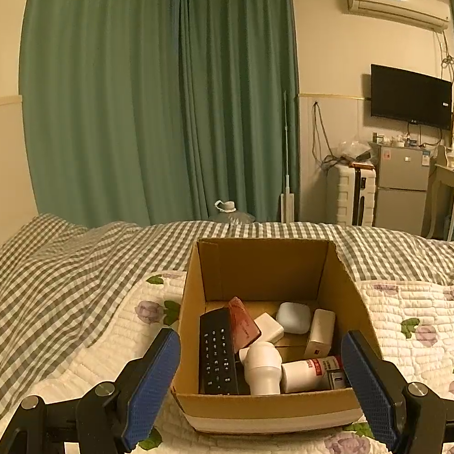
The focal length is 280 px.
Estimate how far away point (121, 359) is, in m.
0.305
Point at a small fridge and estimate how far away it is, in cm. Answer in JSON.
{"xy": [402, 187], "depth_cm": 171.9}
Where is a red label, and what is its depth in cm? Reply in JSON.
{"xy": [309, 371], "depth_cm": 28.9}
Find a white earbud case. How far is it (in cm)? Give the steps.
Pixel: (294, 317)
Edge pixels: (291, 334), (295, 302)
Apparent span = √((295 − 291)² + (334 − 302)²) = 32 px
Physical span ≈ 4.5 cm
Distance from the camera = focal length × physical span / apparent span = 280 × 4.5 / 32 = 39.4 cm
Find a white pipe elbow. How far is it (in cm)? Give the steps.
Pixel: (261, 366)
Edge pixels: (244, 369), (281, 366)
Apparent span = √((281 − 244)² + (369 − 366)²) = 37 px
Physical span ≈ 4.0 cm
Distance from the camera = focal length × physical span / apparent span = 280 × 4.0 / 37 = 30.3 cm
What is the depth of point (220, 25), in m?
1.667
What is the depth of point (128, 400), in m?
0.071
